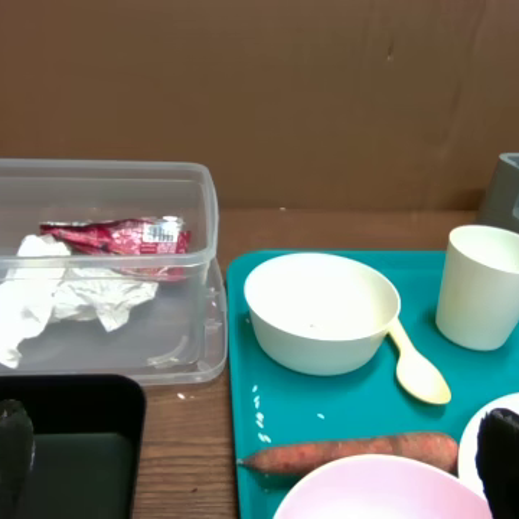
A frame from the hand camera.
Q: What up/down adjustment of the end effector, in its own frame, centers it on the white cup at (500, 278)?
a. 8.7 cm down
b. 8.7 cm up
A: a
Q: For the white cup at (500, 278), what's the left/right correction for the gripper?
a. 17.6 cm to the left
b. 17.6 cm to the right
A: b
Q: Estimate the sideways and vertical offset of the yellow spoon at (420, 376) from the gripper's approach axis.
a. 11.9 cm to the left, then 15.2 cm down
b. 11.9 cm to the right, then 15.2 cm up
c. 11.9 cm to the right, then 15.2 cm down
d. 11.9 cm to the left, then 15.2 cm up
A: c
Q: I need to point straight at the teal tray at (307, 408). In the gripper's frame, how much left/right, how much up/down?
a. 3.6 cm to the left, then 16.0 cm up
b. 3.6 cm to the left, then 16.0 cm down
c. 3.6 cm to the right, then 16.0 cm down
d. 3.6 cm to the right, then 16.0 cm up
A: c
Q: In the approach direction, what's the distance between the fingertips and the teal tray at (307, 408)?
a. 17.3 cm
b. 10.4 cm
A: a
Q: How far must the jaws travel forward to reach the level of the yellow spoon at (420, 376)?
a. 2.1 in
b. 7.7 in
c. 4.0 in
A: b
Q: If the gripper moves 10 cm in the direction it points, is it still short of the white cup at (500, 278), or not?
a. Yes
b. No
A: a
